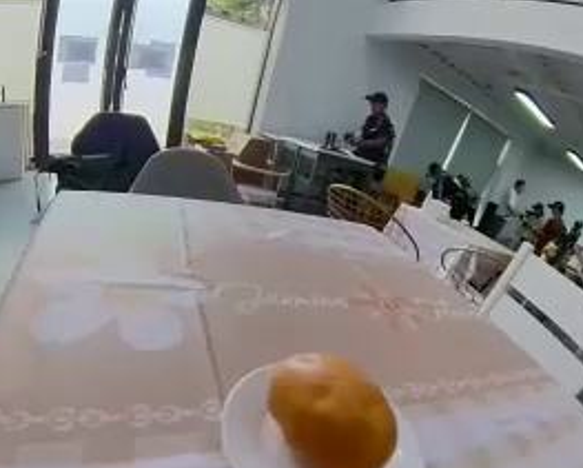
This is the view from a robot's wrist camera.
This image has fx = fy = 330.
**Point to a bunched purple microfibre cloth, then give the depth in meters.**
I don't see the bunched purple microfibre cloth anywhere in the frame.

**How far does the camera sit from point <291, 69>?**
4.27 m

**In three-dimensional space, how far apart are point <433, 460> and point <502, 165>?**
7.27 m

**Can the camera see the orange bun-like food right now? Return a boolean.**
true

